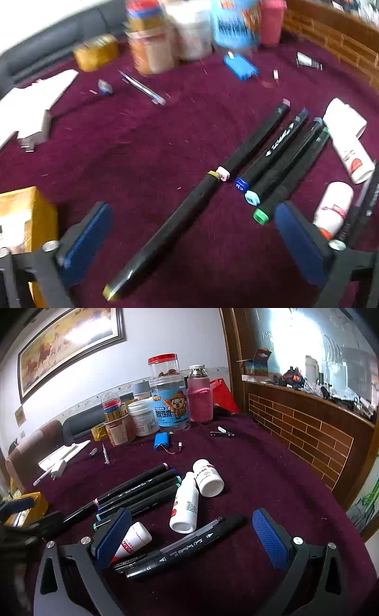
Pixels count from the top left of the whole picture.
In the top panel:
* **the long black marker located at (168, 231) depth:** 15.0 cm.
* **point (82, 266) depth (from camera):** 7.0 cm.
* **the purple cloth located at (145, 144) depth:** 22.9 cm.
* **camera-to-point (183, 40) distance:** 32.2 cm.
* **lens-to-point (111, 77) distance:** 34.6 cm.
